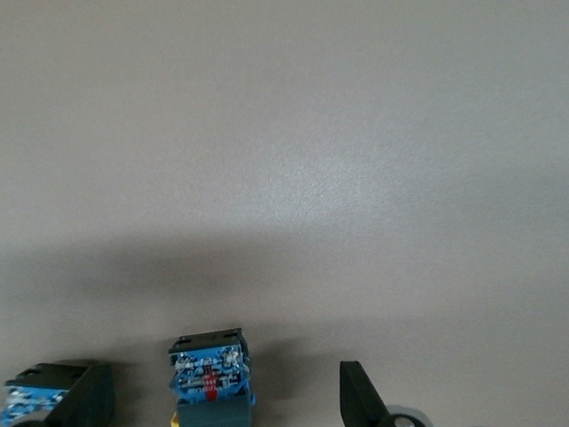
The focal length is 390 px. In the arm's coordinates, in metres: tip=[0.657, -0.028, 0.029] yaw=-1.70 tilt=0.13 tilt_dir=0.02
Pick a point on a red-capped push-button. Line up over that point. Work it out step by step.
Red-capped push-button: pixel (212, 392)
Spot straight below the gripper: (228, 360)
Offset right in the image ≈ -0.007 m
Offset up in the image ≈ -0.015 m
Image right, in the arm's axes = (cos(yaw), sin(yaw)) = (cos(-1.70), sin(-1.70)) = (-0.129, -0.992)
Image up, in the arm's axes = (-sin(yaw), cos(yaw)) = (0.992, -0.129)
Move = offset right · image right + offset up · image up = -0.007 · (-0.129, -0.992) + (-0.015) · (0.992, -0.129) = (-0.014, 0.009) m
Goal = tip + move = (0.657, -0.028) + (-0.014, 0.009) = (0.643, -0.019) m
Length of the move = √((-0.014)² + 0.009²) = 0.017 m
Already lined up (within 0.02 m)? 0.017 < 0.02, so yes
